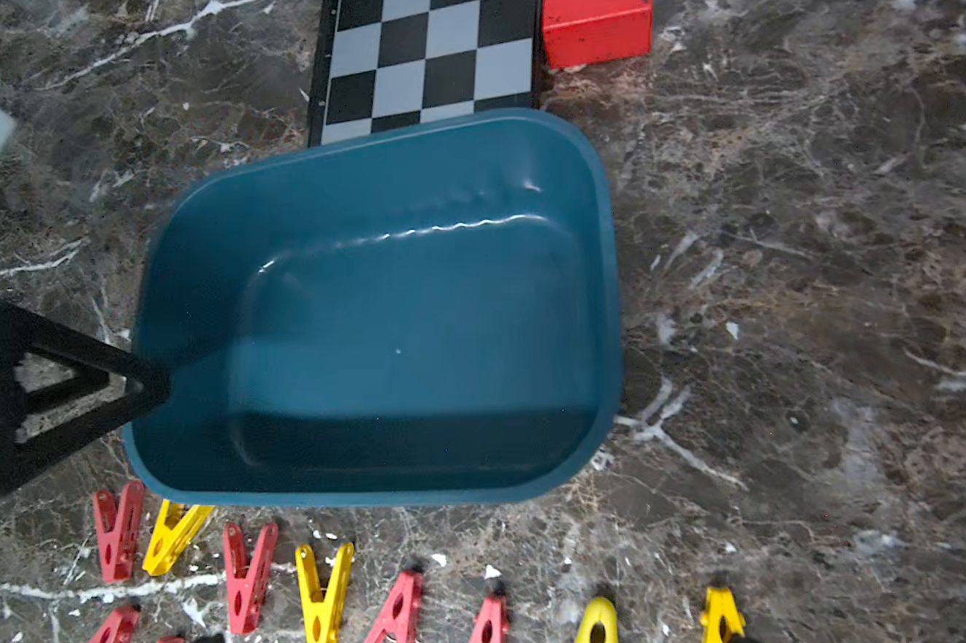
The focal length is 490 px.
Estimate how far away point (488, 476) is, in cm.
25.1
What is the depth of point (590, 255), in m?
0.254
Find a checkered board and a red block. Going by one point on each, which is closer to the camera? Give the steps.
Checkered board: at (427, 31), depth ~ 29.6 cm
Red block: at (598, 10), depth ~ 26.8 cm
Depths: 26.8 < 29.6
Closer: red block
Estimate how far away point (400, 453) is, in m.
0.272
